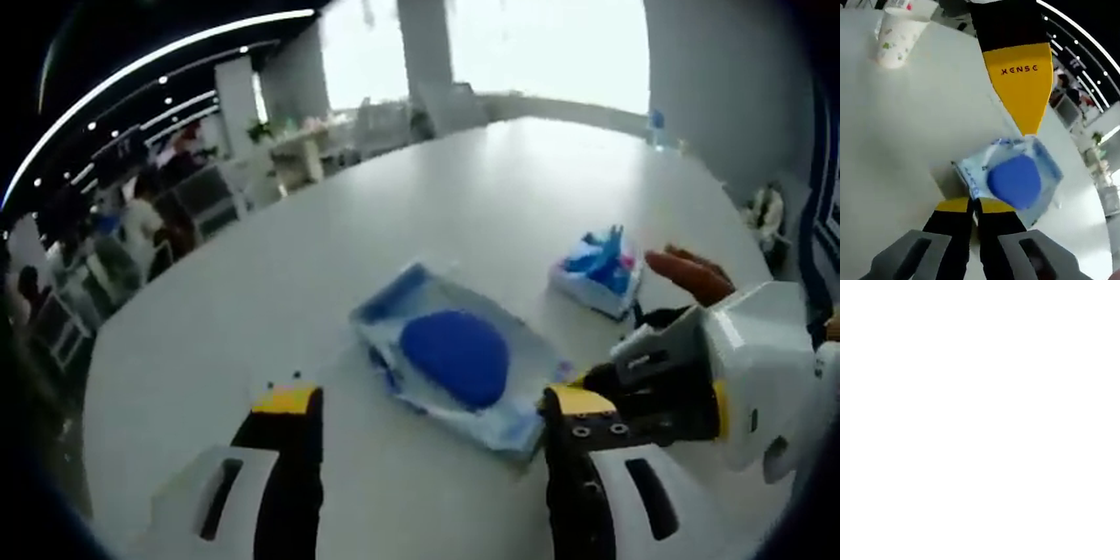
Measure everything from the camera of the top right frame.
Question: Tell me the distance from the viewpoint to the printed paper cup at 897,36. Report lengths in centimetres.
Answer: 12.2 centimetres.

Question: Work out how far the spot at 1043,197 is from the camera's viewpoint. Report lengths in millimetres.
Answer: 194 millimetres.

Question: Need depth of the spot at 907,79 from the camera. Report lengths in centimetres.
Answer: 17.3 centimetres.

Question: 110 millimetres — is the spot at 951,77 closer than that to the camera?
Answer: No.

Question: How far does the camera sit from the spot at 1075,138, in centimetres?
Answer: 221.7 centimetres.

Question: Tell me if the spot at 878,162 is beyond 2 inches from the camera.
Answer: Yes.

